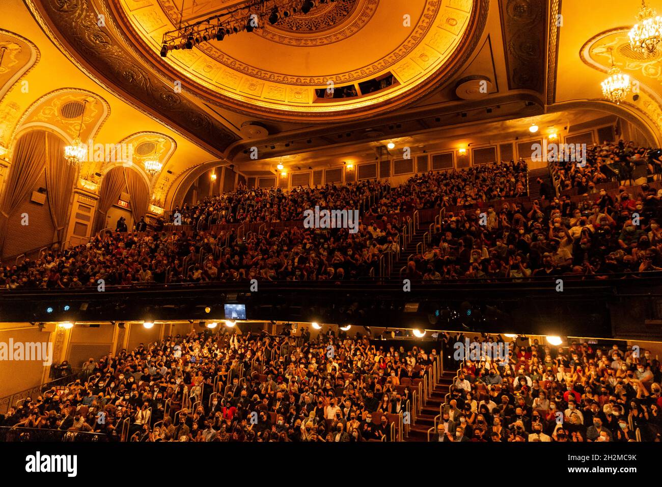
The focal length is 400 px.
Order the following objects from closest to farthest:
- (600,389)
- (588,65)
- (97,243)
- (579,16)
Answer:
(600,389) → (579,16) → (588,65) → (97,243)

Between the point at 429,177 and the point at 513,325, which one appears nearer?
the point at 513,325

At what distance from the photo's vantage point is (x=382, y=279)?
7.79 m

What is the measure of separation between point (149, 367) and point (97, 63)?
8.76 meters

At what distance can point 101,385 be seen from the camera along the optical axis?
30.1 feet

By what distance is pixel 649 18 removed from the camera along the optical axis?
6.78 m

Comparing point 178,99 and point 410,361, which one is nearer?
point 410,361

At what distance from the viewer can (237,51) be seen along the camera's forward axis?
13.4 m

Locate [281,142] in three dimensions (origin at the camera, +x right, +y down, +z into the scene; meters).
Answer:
(-2.08, -4.24, 16.77)

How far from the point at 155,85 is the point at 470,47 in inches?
378

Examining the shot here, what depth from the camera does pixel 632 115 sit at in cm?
1143

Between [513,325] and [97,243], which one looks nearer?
[513,325]

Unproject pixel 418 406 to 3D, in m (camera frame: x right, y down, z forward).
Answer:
(1.69, 3.14, 7.70)

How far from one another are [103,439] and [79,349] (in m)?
8.48

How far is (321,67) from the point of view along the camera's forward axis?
46.8ft

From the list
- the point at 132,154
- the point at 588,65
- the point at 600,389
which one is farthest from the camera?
the point at 132,154

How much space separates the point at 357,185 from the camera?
16.1 meters

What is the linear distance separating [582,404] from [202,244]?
31.6 feet

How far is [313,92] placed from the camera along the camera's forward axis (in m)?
15.0

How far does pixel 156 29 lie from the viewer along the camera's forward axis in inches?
454

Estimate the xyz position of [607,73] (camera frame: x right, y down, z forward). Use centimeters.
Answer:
(729, -448, 1056)

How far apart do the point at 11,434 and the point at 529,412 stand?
910 centimetres

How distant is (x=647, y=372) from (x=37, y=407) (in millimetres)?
11465
